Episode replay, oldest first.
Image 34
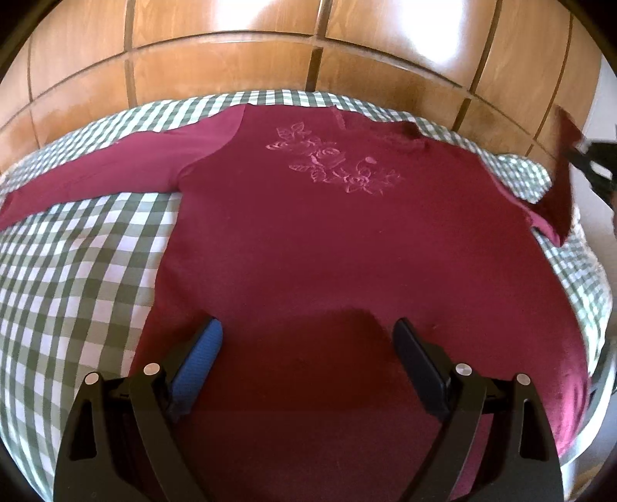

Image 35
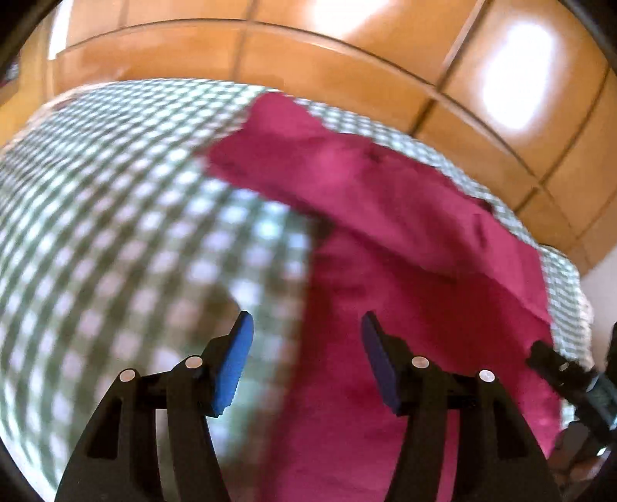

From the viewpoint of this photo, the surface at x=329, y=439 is 4 inches away.
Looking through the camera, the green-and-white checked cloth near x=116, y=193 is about 6 inches away.
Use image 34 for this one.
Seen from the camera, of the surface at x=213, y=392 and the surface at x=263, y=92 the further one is the surface at x=263, y=92.
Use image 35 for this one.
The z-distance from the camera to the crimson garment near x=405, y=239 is 7 inches.
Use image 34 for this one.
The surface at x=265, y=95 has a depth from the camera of 14 inches.
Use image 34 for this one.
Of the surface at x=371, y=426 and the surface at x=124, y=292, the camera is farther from the surface at x=124, y=292.
